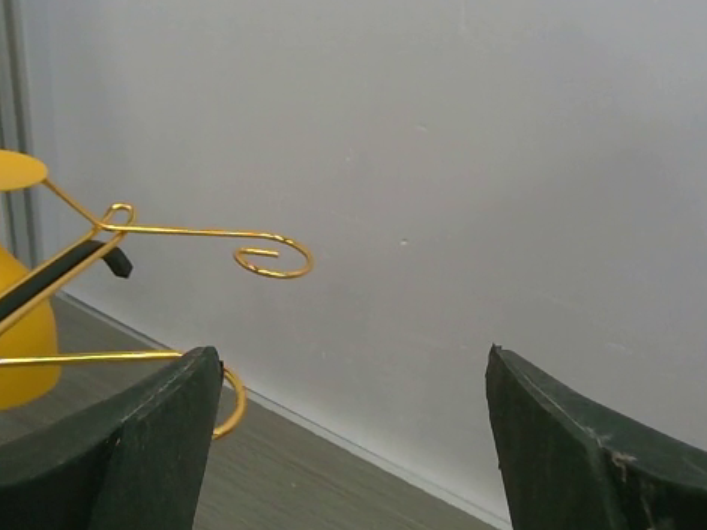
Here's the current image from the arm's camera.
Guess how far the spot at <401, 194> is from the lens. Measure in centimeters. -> Depth: 50.9 centimeters.
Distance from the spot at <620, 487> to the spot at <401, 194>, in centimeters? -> About 44.6 centimeters, straight-line.
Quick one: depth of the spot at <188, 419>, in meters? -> I'd estimate 0.123 meters.
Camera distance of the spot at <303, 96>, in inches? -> The depth is 20.5 inches.
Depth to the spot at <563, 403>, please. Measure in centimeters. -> That's 10.2 centimeters.
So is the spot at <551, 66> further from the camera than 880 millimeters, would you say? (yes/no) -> No
